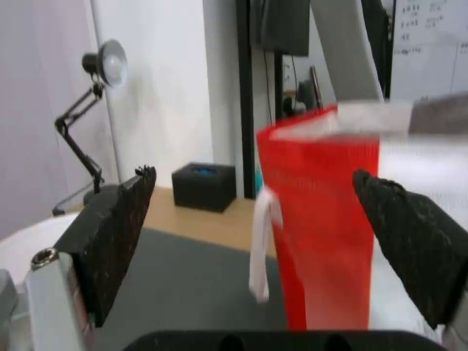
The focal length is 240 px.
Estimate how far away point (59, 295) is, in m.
0.061
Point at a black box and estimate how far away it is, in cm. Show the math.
Location: (202, 185)
Edge pixels: (172, 184), (235, 190)
Apparent span = sqrt((235 - 172)**2 + (190 - 184)**2) = 63 px
Physical span ~ 22.6 cm
Distance = focal length * physical span / apparent span = 240 * 22.6 / 63 = 86.1 cm
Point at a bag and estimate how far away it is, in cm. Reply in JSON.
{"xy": [340, 284], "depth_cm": 16.3}
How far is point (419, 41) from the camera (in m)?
2.233
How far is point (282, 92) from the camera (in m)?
1.420
